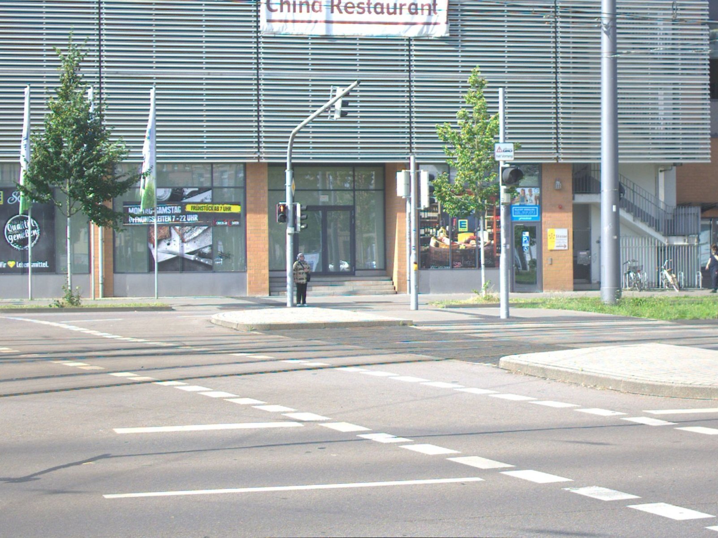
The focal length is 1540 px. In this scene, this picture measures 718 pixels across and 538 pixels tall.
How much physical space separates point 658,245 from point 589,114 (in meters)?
6.14

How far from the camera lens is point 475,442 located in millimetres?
11227

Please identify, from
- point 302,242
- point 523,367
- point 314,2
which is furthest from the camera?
point 314,2

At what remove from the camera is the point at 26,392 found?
1486 centimetres

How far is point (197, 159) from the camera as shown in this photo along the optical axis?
2082 inches

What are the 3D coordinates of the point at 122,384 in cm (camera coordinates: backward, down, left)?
(-1568, 117, 240)

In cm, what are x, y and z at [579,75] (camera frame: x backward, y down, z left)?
(-5496, -691, -790)

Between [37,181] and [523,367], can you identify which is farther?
[37,181]

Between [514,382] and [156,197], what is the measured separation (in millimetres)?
35628

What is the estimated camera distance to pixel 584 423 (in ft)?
41.1

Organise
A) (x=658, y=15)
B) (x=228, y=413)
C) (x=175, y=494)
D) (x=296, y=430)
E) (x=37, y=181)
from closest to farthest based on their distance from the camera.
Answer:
1. (x=175, y=494)
2. (x=296, y=430)
3. (x=228, y=413)
4. (x=37, y=181)
5. (x=658, y=15)

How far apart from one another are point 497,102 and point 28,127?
1644 centimetres

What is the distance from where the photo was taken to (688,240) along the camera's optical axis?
56784 mm

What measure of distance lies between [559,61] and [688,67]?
481cm

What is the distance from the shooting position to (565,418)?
42.3 ft

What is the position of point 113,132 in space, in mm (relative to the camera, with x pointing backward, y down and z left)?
(-44557, -3913, 7088)

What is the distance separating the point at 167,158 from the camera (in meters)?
51.0

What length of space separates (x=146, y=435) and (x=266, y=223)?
42.3m

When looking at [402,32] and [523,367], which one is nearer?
[523,367]

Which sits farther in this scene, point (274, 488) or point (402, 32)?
point (402, 32)

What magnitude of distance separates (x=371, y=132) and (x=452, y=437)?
1672 inches

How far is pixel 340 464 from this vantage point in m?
10.2

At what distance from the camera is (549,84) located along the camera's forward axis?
55.3 meters
